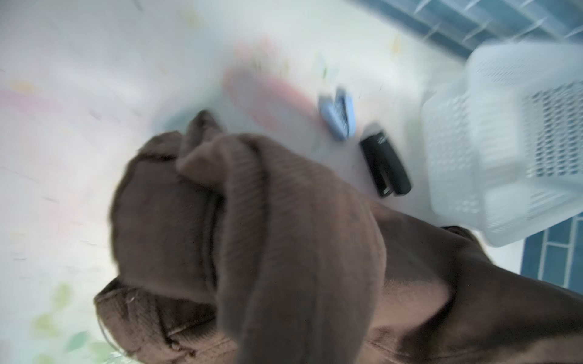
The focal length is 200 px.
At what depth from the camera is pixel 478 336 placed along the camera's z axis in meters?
0.163

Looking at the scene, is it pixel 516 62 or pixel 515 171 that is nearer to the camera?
pixel 516 62

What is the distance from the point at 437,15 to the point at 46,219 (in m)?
0.639

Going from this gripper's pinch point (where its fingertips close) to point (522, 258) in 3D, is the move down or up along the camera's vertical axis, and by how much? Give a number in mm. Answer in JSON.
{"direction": "down", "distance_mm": 92}

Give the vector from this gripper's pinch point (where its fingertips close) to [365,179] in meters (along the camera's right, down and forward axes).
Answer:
(0.142, -0.081, 0.258)

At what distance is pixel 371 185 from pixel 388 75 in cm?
18.6

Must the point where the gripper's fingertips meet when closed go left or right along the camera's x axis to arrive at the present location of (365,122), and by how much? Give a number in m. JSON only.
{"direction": "right", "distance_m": 0.141}

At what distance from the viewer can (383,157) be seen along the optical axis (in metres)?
0.321

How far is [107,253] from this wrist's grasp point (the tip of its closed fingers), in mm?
262

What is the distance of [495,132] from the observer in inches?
17.22

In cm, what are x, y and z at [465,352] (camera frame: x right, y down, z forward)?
(14.8, 11.5, 16.3)

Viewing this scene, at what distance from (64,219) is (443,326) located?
40.1 cm

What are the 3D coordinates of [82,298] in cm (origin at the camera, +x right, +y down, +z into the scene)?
(-23.9, 10.9, 24.1)

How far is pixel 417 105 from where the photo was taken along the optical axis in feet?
1.257

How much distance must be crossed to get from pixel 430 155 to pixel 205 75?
0.400 m

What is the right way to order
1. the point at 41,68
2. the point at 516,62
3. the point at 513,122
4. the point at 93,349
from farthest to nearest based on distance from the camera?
1. the point at 513,122
2. the point at 516,62
3. the point at 93,349
4. the point at 41,68

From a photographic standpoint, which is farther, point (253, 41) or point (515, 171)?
point (515, 171)

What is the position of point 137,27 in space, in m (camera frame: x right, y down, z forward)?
(-0.177, -0.196, 0.249)

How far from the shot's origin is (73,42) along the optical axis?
232 millimetres

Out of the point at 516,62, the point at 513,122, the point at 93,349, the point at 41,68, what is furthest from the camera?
the point at 513,122

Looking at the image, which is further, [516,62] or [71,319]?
[516,62]

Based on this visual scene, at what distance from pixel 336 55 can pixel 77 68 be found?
1.124 feet

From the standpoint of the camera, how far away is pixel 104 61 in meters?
0.240

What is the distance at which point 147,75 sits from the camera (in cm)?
25.3

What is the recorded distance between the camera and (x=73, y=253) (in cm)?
23.7

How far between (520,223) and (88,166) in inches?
24.67

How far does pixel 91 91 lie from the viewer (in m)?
0.238
